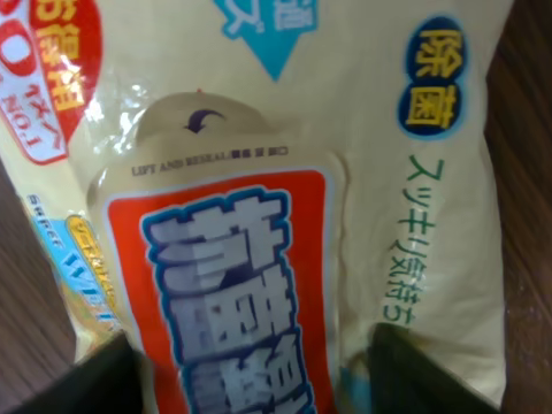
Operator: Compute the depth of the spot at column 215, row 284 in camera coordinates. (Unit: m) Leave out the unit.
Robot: 0.072
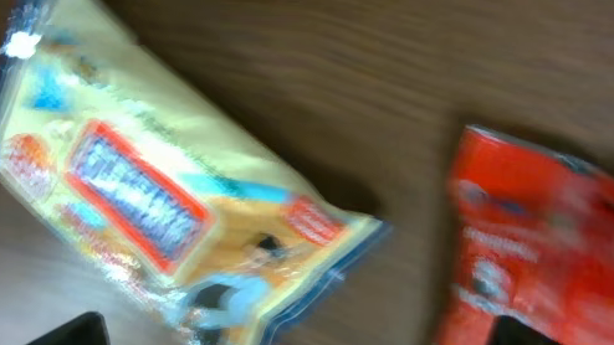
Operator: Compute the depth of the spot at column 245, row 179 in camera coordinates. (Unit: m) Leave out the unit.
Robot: 0.195
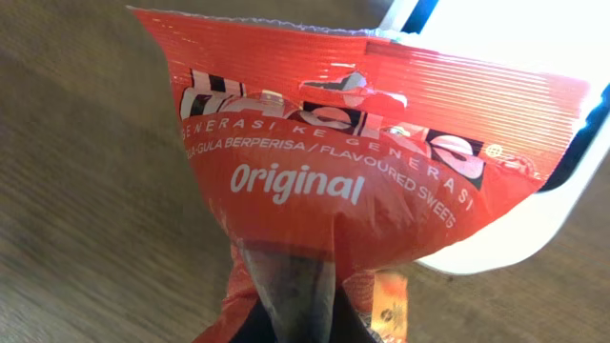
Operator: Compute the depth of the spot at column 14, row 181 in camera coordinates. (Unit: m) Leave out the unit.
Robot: 0.162
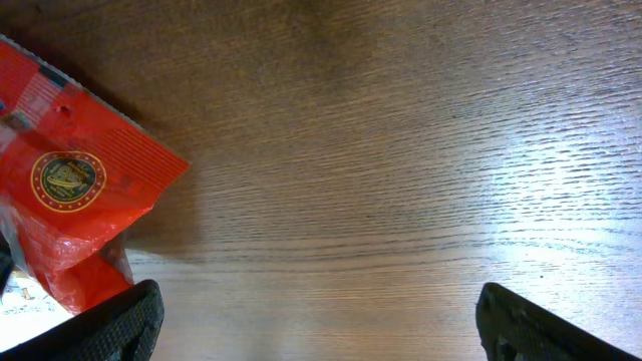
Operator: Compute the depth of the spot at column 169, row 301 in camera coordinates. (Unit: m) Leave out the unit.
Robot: 0.258
